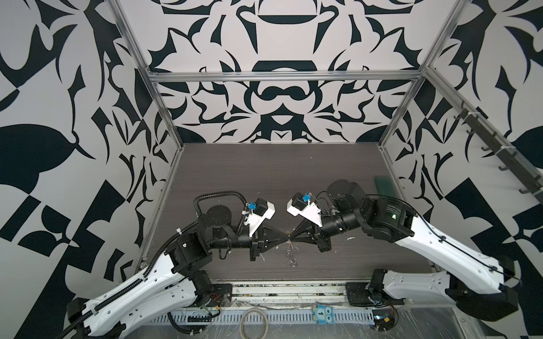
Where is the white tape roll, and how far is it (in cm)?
(253, 309), 72.4 cm
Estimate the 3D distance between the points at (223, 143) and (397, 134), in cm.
96.2
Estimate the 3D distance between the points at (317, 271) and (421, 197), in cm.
58.8
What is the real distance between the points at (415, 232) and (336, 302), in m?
0.479
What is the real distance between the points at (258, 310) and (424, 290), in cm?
49.3
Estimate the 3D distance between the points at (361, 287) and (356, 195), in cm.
51.1
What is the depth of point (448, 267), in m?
0.423
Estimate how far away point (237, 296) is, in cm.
76.4
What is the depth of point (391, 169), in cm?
118.4
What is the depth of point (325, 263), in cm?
82.9
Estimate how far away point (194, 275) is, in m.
0.665
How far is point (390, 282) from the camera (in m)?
0.627
